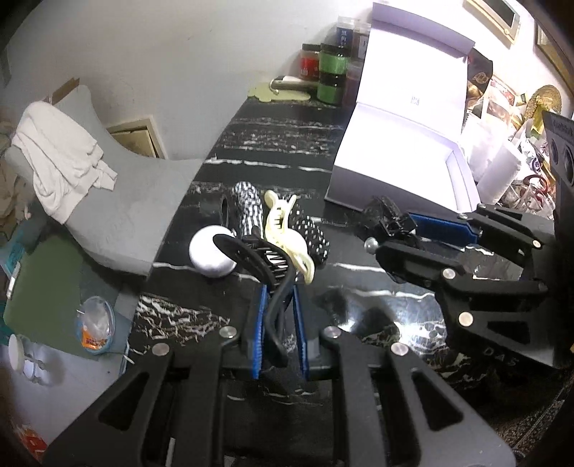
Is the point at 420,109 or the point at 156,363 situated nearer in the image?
the point at 156,363

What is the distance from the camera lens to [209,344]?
2.78 inches

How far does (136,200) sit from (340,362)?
811mm

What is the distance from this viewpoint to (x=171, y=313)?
0.199 metres

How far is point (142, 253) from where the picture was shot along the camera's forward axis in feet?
1.826

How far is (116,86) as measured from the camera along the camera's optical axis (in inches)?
21.70

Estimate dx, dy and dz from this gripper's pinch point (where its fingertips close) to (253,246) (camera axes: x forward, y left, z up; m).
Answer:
(0.013, 0.017, 0.024)

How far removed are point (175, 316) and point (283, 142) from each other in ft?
1.031

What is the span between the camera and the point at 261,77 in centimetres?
55.1

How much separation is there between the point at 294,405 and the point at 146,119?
0.973 meters

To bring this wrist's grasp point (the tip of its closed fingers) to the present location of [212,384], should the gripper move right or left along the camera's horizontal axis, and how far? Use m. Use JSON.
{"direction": "left", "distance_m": 0.020}

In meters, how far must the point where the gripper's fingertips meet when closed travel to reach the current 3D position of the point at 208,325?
0.111

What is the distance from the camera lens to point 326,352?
0.072 m

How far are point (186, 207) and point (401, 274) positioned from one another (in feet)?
0.872

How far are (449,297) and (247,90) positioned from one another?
0.720 meters

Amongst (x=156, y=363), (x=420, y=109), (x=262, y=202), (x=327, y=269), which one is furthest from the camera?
(x=420, y=109)

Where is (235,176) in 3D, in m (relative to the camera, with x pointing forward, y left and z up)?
(0.314, 0.064, 0.079)

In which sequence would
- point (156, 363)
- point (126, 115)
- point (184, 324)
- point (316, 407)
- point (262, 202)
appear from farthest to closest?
point (126, 115) → point (262, 202) → point (184, 324) → point (316, 407) → point (156, 363)

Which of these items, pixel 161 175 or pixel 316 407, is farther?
pixel 161 175

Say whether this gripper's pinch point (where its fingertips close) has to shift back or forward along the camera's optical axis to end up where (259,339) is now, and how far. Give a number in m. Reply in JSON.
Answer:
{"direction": "back", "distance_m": 0.053}

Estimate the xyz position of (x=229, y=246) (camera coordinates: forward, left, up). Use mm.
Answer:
(139, 33, -11)

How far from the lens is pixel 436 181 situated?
0.309 m

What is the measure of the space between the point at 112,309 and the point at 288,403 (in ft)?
2.791

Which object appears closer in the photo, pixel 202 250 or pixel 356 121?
pixel 202 250

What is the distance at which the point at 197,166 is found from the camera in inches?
29.99

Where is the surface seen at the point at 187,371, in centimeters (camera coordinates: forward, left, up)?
(6.1, 3.3, -5.0)

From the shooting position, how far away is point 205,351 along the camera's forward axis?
6.7cm
